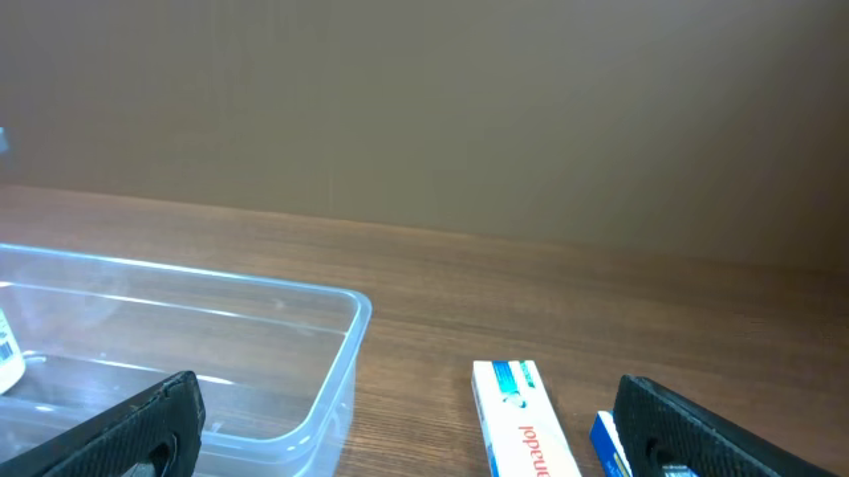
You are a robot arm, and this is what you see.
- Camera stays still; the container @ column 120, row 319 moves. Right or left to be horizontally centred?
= right
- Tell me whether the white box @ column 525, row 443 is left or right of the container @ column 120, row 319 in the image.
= right
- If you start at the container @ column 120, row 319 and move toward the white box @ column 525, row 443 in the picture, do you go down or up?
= down
